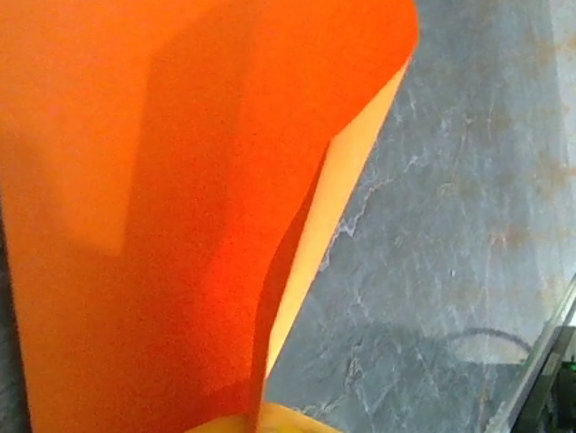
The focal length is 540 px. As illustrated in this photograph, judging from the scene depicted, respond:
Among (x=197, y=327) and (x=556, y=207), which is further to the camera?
(x=556, y=207)

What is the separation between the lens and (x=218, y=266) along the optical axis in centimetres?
10.5

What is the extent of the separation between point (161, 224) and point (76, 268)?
0.75 inches

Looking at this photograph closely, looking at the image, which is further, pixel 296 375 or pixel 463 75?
pixel 463 75

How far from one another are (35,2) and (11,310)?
44mm

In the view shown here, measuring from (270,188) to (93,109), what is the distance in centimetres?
4.7

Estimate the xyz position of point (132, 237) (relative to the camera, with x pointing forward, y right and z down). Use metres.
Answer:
(0.087, -0.025, 0.004)

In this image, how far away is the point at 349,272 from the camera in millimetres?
154

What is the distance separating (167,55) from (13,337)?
0.06 metres

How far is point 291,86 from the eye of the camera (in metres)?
0.13

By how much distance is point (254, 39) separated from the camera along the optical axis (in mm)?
121

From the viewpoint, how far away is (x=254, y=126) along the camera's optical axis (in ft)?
0.39

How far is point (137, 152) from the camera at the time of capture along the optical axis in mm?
90

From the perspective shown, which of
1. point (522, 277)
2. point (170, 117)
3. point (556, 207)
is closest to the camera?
point (170, 117)

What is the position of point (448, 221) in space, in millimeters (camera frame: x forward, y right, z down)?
(233, 67, 2)

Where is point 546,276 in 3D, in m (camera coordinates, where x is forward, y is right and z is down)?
(0.417, 0.193, 0.045)

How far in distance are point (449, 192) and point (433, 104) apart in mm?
38

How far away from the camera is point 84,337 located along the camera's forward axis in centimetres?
7.8

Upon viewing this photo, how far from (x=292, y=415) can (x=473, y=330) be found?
0.18 meters

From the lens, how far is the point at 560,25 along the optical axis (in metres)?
0.62

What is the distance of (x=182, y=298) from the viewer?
9.6 cm

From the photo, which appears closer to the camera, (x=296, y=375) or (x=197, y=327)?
(x=197, y=327)

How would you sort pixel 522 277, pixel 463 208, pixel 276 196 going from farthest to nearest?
pixel 522 277
pixel 463 208
pixel 276 196
